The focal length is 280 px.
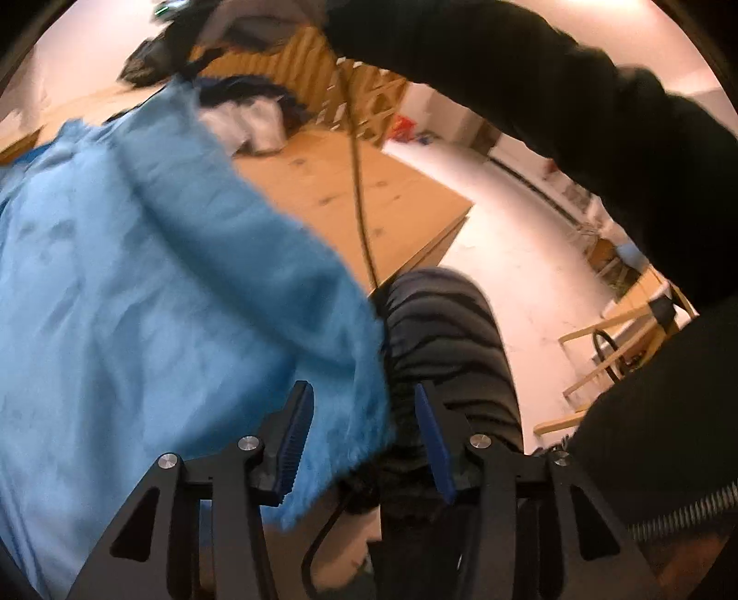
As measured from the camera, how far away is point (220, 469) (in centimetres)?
6.1

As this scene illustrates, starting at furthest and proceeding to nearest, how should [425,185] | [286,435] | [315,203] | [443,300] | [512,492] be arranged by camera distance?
1. [425,185]
2. [315,203]
3. [443,300]
4. [286,435]
5. [512,492]

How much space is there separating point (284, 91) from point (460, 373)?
1.685 feet

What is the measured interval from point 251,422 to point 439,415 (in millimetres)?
102

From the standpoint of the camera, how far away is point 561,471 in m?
0.06

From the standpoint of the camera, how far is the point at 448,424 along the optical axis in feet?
0.28

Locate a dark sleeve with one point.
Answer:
[576, 93]

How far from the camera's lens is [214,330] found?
156 millimetres

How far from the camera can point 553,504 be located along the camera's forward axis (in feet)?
0.16

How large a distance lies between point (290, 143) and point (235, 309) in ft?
1.26

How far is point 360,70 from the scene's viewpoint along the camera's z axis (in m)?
0.46

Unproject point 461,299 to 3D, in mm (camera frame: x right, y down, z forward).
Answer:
(76, -10, 220)

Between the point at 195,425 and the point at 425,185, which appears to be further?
the point at 425,185

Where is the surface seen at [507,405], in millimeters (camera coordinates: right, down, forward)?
(105, 70, 186)

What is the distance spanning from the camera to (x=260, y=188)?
11.58 inches

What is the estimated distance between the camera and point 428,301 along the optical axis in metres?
0.22

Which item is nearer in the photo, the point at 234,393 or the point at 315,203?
the point at 234,393
